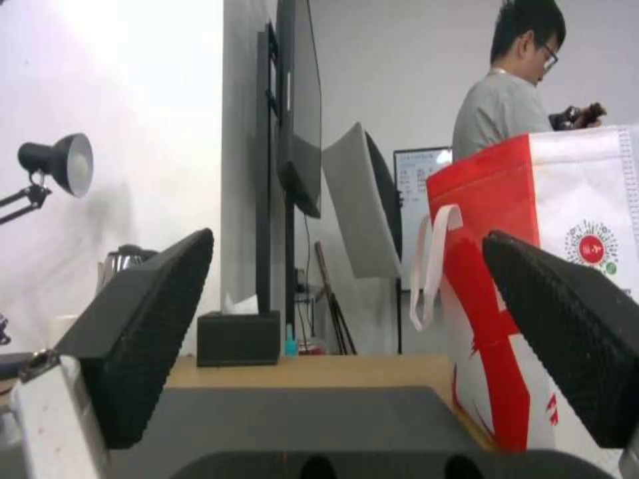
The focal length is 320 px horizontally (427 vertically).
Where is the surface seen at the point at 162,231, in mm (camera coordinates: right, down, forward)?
(-474, -22, 956)

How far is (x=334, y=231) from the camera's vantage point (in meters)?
3.468

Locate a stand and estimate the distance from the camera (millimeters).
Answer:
(263, 199), 1059 millimeters

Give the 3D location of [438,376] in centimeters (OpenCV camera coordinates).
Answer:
(26.6, 23.0, 73.0)

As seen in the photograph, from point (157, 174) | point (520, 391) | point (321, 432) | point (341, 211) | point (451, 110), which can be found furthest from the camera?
point (451, 110)

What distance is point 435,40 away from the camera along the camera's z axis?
9.853 feet

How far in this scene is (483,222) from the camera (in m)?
0.376

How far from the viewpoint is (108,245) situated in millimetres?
969

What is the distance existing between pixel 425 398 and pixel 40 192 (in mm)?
951

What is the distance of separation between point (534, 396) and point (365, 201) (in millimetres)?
1534

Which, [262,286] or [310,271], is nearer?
[262,286]

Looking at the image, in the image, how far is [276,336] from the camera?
2.730 ft

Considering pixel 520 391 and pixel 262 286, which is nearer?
pixel 520 391

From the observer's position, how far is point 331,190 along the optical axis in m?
2.121

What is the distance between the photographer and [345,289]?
3411 millimetres

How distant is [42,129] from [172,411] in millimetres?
910

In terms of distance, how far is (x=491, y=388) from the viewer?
0.377 meters

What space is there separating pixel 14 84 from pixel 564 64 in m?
3.705
